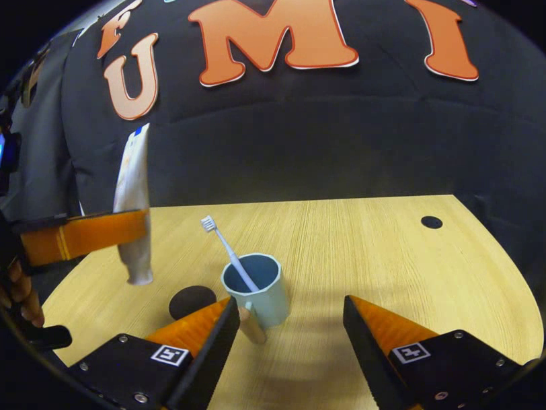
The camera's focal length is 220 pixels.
Q: Given pixel <228, 199> and pixel <342, 109>, return the one closer to the camera.
A: pixel <342, 109>
Q: What distance separates pixel <198, 111> from pixel <144, 99>? (Unit: millimetres) Leave out the unit.
A: 195
Q: Give a pixel on a dark round coaster, and its distance along the optical axis in millimetres.
A: <191, 300>, 316 millimetres
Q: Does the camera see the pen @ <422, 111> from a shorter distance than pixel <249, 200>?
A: Not in view.
